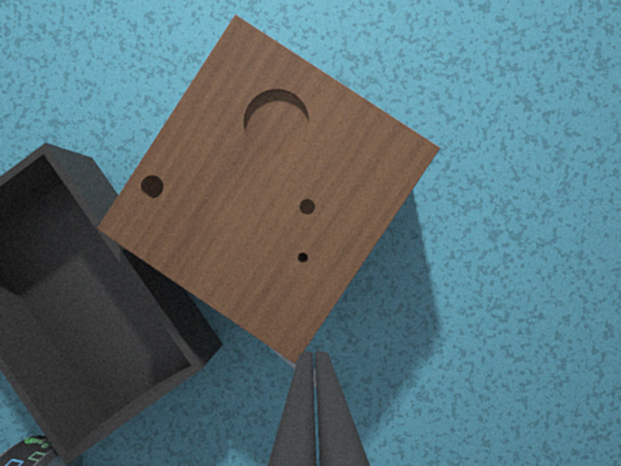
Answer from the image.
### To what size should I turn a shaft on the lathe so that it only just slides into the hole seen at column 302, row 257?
approximately 0.7 cm

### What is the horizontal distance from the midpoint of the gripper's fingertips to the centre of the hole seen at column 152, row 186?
approximately 12.7 cm

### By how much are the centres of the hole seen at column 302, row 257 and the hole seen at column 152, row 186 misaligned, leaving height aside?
approximately 10.5 cm

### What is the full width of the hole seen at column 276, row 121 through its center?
approximately 4.1 cm

